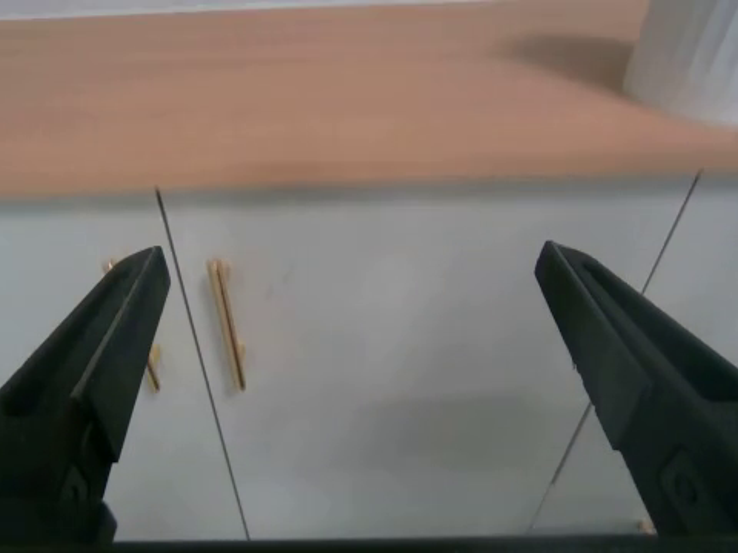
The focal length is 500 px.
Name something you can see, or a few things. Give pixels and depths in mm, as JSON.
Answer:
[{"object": "desk", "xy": [212, 92], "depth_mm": 437}, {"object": "pale cabinet doors", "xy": [412, 354], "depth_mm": 499}]

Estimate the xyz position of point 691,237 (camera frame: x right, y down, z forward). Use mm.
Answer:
(267, -33, 440)

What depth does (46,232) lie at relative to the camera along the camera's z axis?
14.11 inches

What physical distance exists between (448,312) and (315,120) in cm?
20.7

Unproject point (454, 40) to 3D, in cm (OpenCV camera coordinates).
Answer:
(10.2, -28.8, 62.2)

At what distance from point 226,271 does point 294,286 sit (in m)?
0.059

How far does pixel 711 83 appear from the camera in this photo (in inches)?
15.40

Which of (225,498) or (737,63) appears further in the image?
(225,498)

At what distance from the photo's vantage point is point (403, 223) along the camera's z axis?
0.394 m

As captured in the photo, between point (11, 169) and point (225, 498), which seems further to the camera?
point (225, 498)

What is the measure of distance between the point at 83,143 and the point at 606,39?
60.5cm

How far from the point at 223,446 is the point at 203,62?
44.2 cm

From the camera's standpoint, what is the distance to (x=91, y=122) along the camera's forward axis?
1.240 feet

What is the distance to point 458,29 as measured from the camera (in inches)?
26.48

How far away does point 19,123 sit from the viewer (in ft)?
1.224

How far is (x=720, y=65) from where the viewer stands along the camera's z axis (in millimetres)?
383

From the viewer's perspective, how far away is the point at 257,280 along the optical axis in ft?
1.366

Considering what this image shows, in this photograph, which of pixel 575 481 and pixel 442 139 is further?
pixel 575 481
